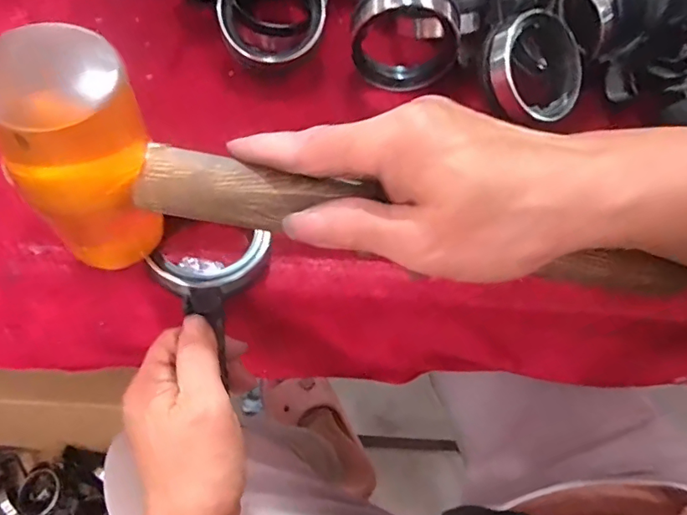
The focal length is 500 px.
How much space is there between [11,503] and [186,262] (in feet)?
2.413

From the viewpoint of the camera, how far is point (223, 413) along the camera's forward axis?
217mm

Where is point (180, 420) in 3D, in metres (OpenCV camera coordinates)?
(-0.072, 0.072, 0.209)

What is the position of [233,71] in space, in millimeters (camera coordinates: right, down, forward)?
(-80, -133, 355)

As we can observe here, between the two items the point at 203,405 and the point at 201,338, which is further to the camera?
the point at 201,338

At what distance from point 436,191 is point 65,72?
0.134m

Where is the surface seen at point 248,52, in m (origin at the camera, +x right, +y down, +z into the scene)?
(-0.066, -0.140, 0.338)

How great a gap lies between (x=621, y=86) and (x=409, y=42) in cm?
15.7

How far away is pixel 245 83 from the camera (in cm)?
35.1

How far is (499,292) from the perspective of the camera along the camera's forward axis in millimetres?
304

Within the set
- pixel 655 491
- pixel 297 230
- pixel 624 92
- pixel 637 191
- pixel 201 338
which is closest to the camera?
pixel 637 191

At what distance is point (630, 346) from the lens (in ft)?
1.180

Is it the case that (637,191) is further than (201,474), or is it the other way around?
(201,474)

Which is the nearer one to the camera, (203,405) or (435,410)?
(203,405)

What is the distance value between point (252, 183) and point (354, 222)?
0.047m

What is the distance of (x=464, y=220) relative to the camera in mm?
174

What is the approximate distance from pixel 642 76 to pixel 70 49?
0.385 metres

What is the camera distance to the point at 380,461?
2.737ft

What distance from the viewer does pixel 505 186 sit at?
17.3 cm

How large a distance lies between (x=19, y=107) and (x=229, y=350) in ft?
0.497

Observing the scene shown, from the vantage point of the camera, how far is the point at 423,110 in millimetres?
180

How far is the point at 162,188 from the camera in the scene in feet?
0.655

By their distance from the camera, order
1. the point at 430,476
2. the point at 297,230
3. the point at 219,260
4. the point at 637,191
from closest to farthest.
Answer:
1. the point at 637,191
2. the point at 297,230
3. the point at 219,260
4. the point at 430,476
